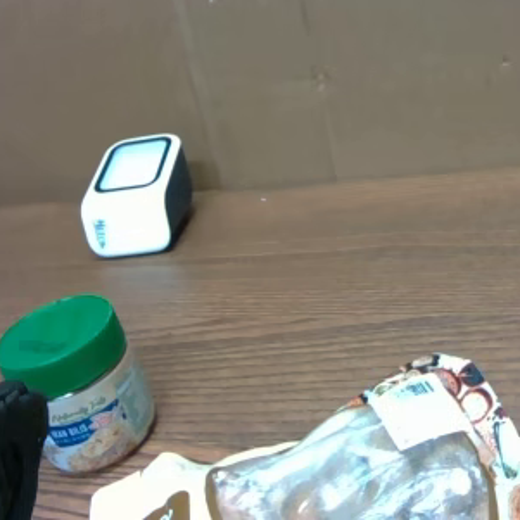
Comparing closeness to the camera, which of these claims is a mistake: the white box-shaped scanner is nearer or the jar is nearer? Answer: the white box-shaped scanner is nearer
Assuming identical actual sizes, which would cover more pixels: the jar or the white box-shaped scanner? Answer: the jar
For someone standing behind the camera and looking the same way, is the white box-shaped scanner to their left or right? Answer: left
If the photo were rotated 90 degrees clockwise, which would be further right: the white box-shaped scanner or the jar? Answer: the white box-shaped scanner
